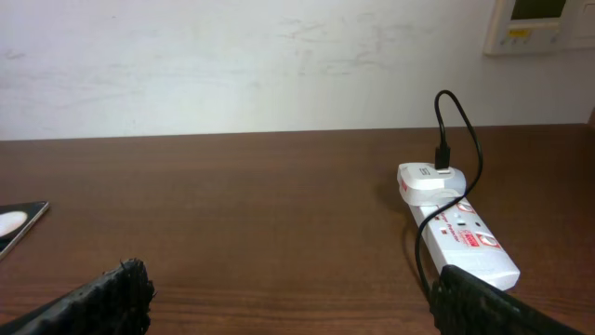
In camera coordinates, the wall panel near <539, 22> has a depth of 0.50 meters.
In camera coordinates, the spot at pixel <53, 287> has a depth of 0.30 meters.
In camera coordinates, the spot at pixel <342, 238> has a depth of 0.35 meters.
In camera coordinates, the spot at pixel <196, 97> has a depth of 0.59 meters.
